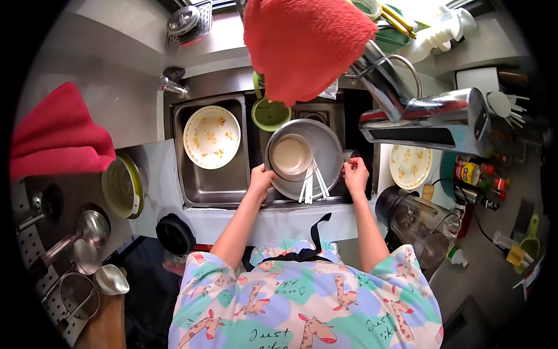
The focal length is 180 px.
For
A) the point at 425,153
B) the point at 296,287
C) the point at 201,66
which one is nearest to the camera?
the point at 296,287

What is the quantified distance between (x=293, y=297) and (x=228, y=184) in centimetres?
52.3

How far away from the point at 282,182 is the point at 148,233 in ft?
1.947

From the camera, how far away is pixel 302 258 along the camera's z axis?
1.347 feet

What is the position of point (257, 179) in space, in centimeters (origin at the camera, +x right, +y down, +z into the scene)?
(-7.3, 1.6, 50.8)

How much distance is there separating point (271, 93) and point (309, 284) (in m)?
0.291

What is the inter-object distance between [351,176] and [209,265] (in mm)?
450

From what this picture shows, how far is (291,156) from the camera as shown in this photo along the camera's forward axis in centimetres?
61.5

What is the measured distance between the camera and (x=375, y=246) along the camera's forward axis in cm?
39.7

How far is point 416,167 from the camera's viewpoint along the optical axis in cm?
50.7

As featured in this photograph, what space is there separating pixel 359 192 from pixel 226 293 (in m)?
0.425

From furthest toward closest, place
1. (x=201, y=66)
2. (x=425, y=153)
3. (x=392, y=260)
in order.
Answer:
(x=425, y=153) → (x=201, y=66) → (x=392, y=260)

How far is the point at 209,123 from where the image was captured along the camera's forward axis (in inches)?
21.80

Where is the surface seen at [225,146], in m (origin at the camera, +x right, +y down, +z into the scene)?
(-0.192, -0.090, 0.572)

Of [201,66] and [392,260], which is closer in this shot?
[392,260]

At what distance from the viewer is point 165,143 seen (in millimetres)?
485

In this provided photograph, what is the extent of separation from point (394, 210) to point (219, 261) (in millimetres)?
480

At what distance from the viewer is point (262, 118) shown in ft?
1.927

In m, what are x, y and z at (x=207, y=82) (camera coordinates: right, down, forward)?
(-0.232, -0.280, 0.460)

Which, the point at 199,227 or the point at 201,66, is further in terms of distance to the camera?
the point at 199,227

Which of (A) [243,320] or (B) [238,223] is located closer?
(A) [243,320]

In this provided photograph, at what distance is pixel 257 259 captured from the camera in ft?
1.499

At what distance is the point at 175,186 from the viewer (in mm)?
518
